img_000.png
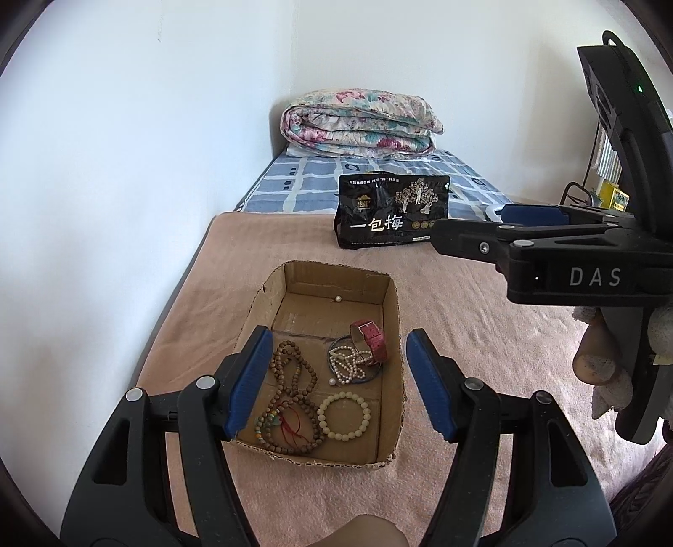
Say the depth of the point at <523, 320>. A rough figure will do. Looks like 37 cm.
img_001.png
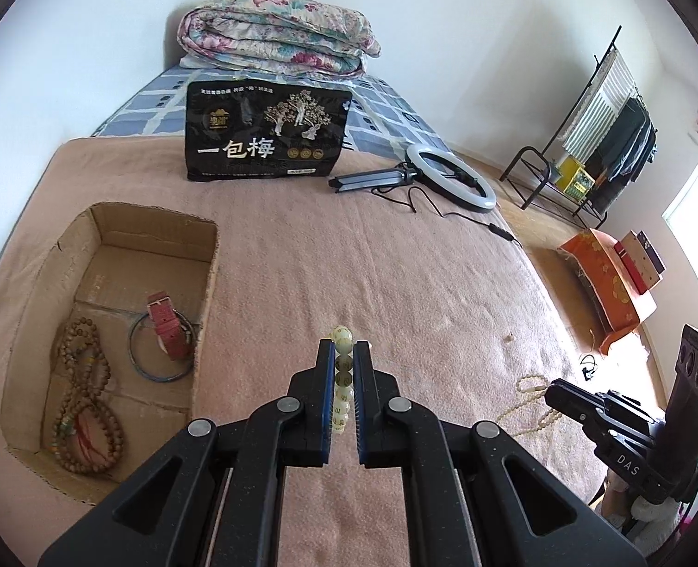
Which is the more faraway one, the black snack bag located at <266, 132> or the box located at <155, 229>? the black snack bag
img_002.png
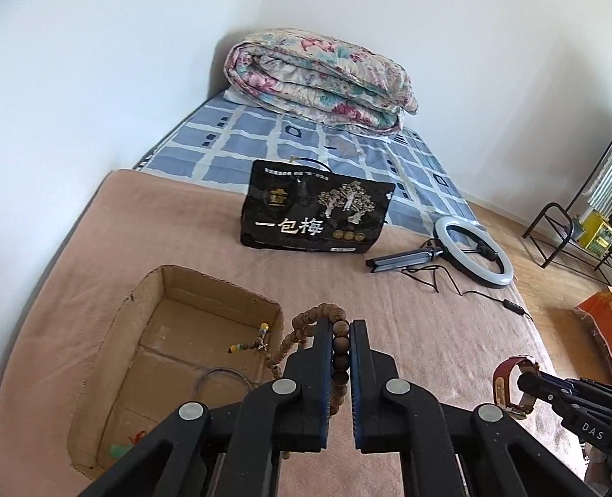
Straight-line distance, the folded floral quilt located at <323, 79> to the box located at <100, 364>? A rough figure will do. Close to 106 cm.
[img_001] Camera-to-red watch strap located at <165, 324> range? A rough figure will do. Maybe 18 cm.
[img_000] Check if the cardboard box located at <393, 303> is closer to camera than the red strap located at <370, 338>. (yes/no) No
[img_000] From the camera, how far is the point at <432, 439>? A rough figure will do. 23 cm, roughly.
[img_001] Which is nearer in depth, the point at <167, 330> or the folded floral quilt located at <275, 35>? The closer one is the point at <167, 330>.
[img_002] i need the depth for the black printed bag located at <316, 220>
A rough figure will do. It's about 48 cm away.
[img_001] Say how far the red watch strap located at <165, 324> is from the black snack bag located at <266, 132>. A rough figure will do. Straight line: 30 cm.
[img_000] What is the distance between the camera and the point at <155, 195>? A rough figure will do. Roughly 34 cm from the viewpoint.
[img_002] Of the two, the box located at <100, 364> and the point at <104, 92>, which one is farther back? Looks like the point at <104, 92>.
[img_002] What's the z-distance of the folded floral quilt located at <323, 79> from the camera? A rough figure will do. 96 cm or so.
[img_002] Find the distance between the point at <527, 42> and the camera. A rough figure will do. Somewhere near 106 cm.
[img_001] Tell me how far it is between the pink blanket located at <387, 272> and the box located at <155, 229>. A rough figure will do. ~28 cm
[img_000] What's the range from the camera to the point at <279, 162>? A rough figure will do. Depth: 105 cm.
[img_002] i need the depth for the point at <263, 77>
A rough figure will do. 93 cm or so.
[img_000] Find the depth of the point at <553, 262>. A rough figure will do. It's 6 cm away.
